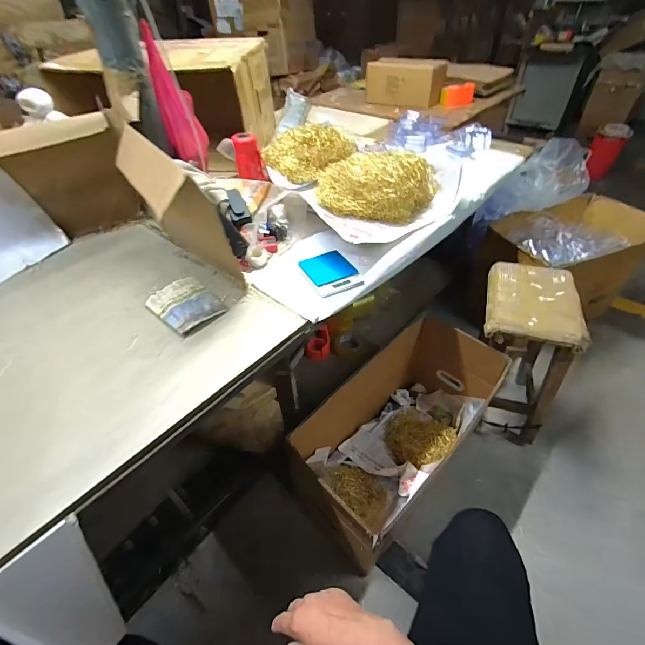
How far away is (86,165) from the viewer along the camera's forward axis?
864 mm

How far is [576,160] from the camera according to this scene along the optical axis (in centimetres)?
173.2

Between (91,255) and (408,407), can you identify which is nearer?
(91,255)

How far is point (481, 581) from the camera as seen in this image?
1.628ft

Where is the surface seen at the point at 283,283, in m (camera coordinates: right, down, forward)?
(-0.084, -0.082, 0.728)

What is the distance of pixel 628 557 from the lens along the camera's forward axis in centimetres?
99.5

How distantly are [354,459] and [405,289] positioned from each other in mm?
680

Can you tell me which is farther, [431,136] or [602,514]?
[431,136]

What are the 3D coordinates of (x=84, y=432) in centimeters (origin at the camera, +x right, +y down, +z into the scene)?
(-34.8, 16.0, 49.7)

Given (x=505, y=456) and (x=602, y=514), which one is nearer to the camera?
(x=602, y=514)

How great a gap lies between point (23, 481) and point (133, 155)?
23.07 inches

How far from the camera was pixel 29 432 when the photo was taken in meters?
0.50

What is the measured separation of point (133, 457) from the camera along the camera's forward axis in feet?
1.55

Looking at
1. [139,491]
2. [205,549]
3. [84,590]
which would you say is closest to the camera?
[84,590]

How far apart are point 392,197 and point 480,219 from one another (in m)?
0.91

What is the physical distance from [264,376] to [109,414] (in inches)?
13.26

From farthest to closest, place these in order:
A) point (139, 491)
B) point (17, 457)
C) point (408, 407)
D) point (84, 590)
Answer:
point (408, 407)
point (139, 491)
point (17, 457)
point (84, 590)

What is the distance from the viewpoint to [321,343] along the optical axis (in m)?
1.26

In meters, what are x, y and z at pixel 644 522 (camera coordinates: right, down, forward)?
(0.965, 0.598, 1.021)

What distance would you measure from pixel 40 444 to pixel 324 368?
872 millimetres

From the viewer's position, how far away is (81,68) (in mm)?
1138

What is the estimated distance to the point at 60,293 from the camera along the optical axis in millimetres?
728

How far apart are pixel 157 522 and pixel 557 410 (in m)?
1.45
